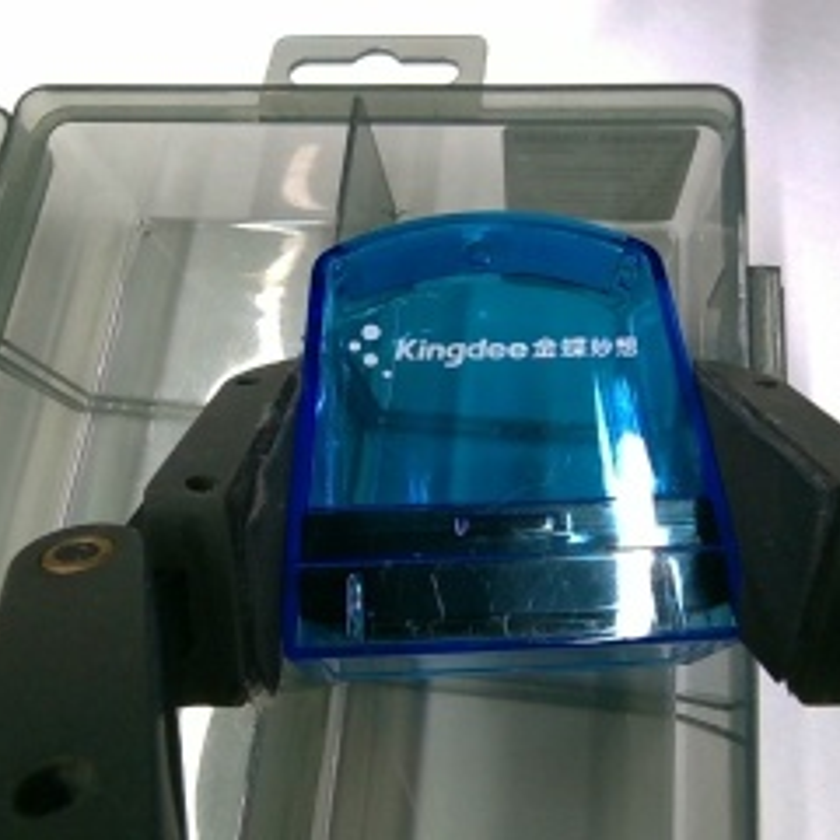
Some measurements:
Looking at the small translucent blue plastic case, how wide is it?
5.1 cm
